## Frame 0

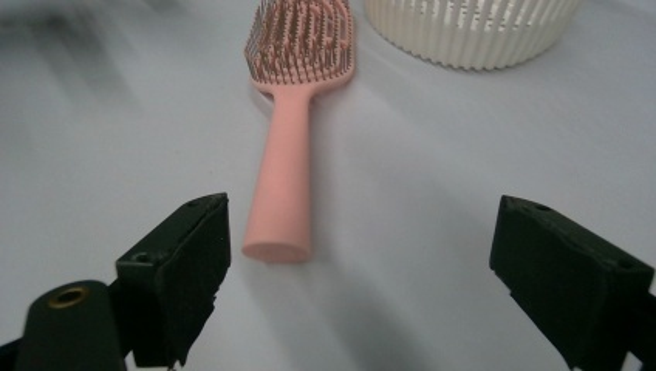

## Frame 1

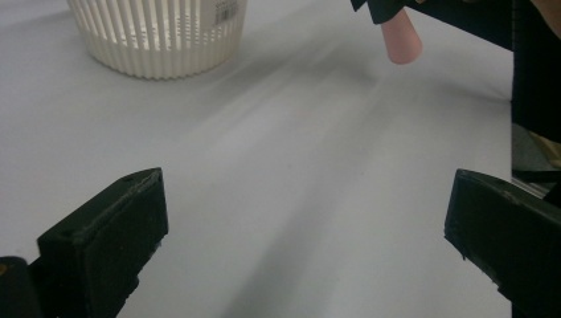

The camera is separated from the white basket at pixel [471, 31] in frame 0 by 196 millimetres.
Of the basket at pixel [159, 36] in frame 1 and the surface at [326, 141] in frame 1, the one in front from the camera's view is the basket at pixel [159, 36] in frame 1.
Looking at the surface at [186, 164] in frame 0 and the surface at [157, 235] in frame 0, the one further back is the surface at [186, 164] in frame 0.
